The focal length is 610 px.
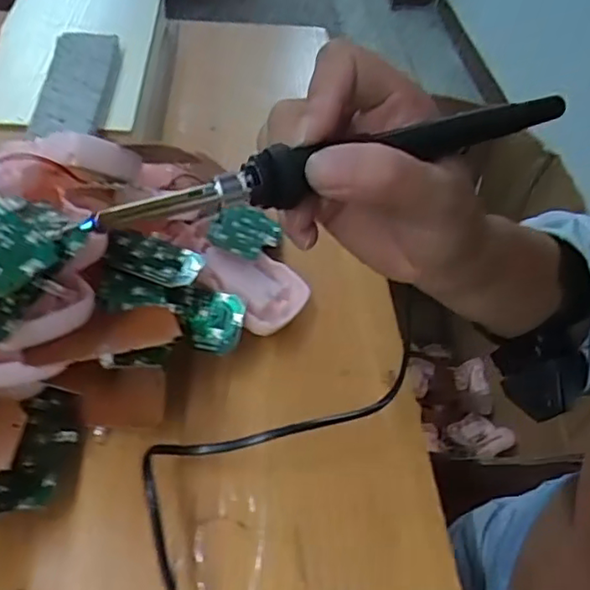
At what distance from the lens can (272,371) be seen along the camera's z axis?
0.382 meters

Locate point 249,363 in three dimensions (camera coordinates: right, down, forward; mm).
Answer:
(-29, 43, 381)

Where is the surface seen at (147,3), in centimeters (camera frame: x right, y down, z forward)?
(-14.1, -27.8, 57.9)

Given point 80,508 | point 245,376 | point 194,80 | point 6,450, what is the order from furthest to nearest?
point 194,80 → point 245,376 → point 80,508 → point 6,450

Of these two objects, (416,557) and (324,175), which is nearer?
(324,175)

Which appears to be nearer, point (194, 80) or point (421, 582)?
point (421, 582)

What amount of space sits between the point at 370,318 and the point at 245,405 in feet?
0.330

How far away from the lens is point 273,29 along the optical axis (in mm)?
639

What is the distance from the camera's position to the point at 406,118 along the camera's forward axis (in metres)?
0.242

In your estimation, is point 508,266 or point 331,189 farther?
point 508,266

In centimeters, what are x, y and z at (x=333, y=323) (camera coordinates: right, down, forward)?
(2.5, 1.9, 40.3)

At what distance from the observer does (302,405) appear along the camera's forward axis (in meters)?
0.373

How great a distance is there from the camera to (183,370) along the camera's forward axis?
14.31 inches

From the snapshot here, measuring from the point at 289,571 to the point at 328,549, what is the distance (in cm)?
2.4

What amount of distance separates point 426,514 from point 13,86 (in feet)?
1.519

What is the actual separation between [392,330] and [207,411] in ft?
0.425

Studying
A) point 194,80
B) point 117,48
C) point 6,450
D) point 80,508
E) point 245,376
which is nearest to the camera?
point 6,450

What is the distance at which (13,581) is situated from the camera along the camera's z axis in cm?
28.8

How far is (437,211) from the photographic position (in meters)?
0.226

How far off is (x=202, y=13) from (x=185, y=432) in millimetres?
1824

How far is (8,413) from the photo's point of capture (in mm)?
291

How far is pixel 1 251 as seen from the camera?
0.814 ft
